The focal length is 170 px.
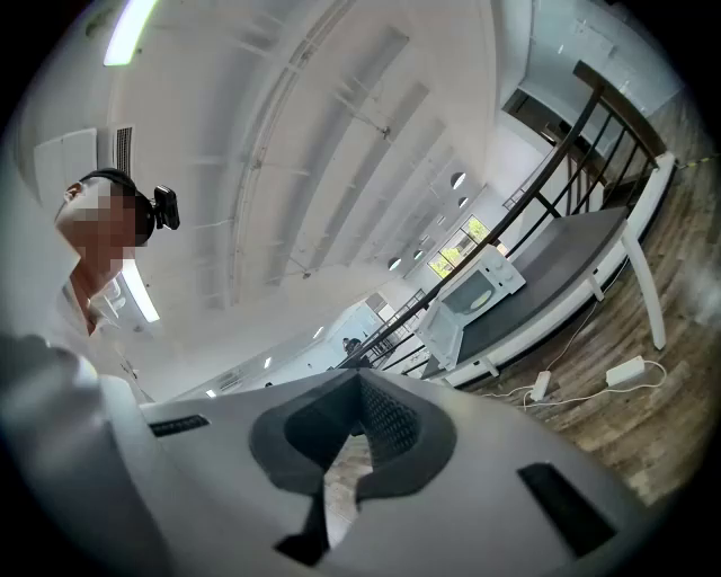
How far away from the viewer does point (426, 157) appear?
4032 mm

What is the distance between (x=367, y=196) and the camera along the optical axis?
13.835 feet

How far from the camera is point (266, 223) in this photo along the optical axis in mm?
2874

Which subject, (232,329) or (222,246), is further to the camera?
(232,329)

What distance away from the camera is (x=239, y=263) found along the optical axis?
2.815m

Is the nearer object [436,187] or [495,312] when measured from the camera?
[495,312]

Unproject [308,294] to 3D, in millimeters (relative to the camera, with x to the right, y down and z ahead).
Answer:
(-1484, 170, 4966)

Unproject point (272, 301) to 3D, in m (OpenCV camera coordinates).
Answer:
(-2.281, 0.332, 4.251)

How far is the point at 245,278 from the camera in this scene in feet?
11.123

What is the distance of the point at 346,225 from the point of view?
4616 millimetres

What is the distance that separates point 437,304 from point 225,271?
350.2 centimetres

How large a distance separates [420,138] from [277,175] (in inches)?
147.36

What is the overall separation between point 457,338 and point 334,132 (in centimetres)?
340.2

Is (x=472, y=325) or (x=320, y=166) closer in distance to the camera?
(x=472, y=325)

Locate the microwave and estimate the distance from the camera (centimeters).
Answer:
(479, 292), 94.6 centimeters

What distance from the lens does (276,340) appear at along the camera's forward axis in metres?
3.892

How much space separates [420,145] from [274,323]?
609.2 centimetres

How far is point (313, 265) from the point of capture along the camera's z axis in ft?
17.018
